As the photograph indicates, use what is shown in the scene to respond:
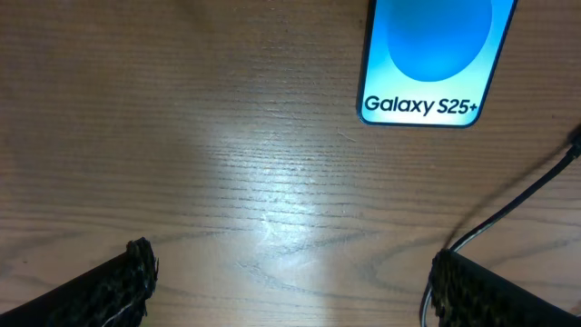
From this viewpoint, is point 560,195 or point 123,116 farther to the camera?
point 560,195

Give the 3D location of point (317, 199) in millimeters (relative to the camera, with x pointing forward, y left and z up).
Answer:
(212, -18, -25)

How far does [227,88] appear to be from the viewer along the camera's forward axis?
175 mm

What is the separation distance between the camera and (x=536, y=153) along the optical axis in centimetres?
20.1

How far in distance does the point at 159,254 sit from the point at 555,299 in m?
0.350

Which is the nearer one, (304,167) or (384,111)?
(384,111)

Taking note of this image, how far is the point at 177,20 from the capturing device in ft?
0.519

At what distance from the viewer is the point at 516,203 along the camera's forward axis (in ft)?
0.676

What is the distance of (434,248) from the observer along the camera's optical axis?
0.772 feet

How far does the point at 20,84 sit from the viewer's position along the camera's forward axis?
0.558 feet

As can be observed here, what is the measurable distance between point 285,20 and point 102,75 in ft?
0.362

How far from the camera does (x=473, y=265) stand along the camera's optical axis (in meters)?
0.080

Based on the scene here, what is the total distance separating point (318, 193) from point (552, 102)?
0.160 metres

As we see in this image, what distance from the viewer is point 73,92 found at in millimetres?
173

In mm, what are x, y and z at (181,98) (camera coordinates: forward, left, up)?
(177, 67, 39)

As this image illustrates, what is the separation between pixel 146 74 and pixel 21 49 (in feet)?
0.220

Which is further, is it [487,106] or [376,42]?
[487,106]

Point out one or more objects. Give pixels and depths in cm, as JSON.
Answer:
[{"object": "phone", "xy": [431, 58], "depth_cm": 16.2}]
